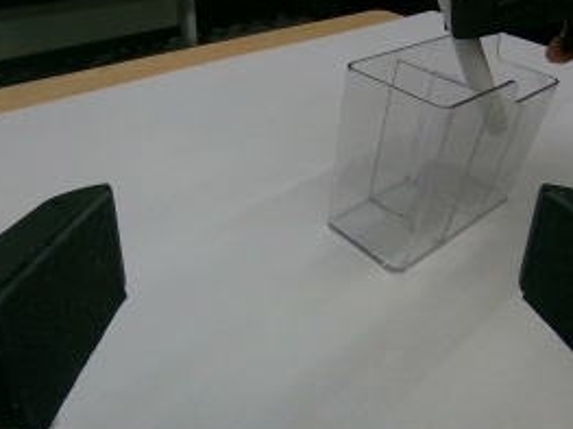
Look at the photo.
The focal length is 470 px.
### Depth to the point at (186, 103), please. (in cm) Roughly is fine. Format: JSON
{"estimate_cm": 43}

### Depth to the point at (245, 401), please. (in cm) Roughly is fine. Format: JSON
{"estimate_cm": 20}

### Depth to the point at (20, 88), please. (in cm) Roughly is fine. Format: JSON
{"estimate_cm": 48}

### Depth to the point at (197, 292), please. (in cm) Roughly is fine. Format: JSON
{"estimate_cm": 25}

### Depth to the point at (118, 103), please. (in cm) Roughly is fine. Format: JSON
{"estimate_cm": 42}

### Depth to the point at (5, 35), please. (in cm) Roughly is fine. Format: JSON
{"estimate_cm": 153}

